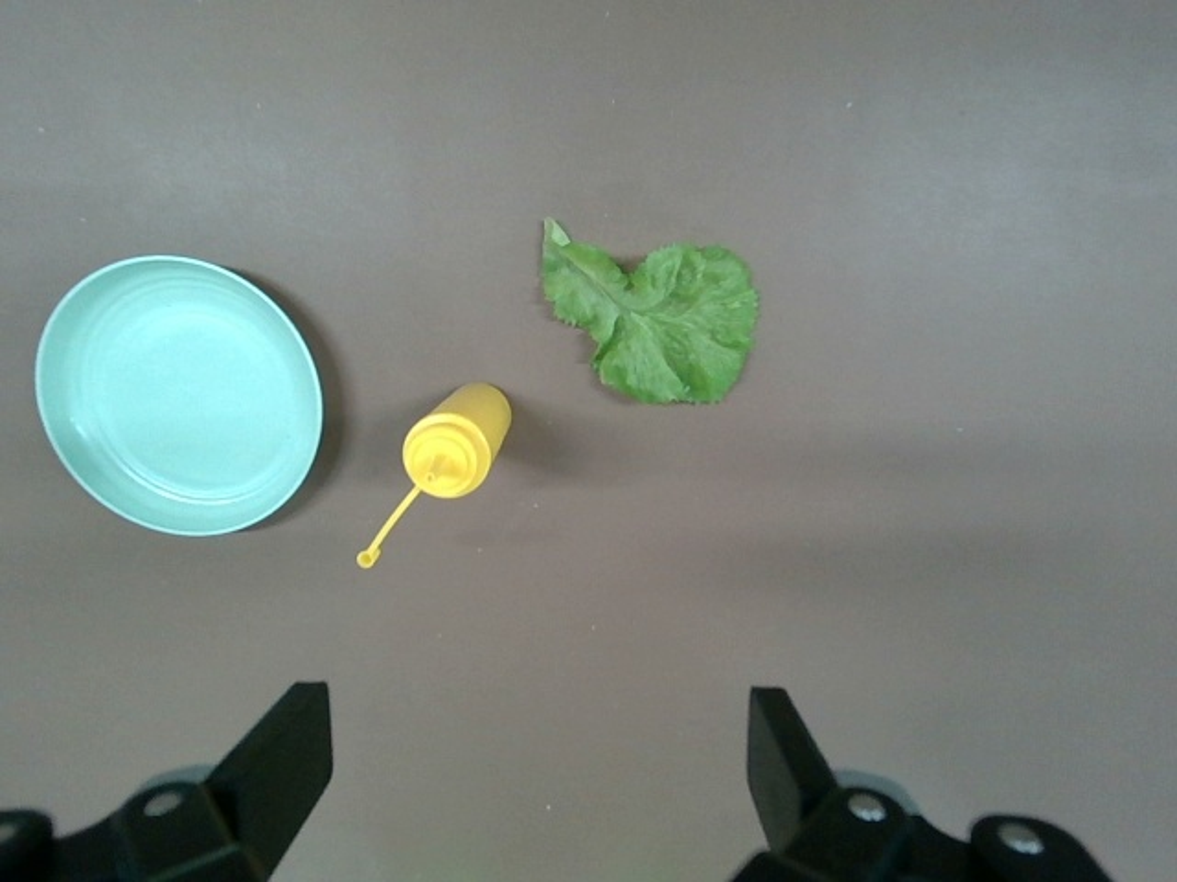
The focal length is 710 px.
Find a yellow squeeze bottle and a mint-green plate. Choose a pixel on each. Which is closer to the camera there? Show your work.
Yellow squeeze bottle: at (451, 445), depth ≈ 37.2 cm
Mint-green plate: at (177, 381), depth ≈ 51.2 cm
Comparison: 37.2 < 51.2
Answer: yellow squeeze bottle
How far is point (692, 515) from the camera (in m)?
0.540
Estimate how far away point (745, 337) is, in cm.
50.6
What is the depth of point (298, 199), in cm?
48.8
